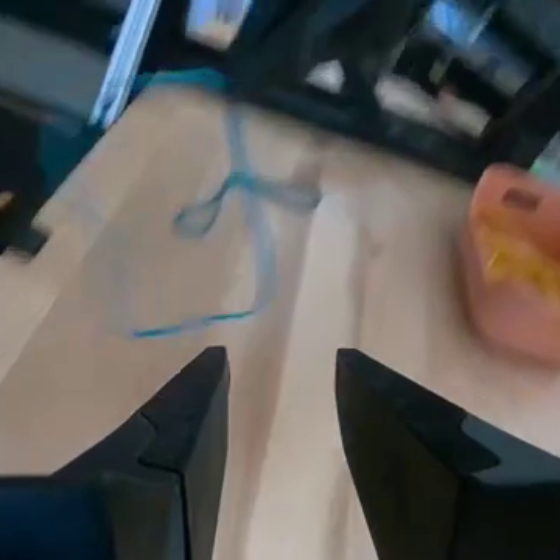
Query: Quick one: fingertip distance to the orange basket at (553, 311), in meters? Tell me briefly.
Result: Distance is 0.281 m.
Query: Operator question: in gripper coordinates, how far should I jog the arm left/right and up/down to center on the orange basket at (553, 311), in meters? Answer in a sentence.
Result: It's 0.191 m to the right and 0.071 m down in the gripper's frame.
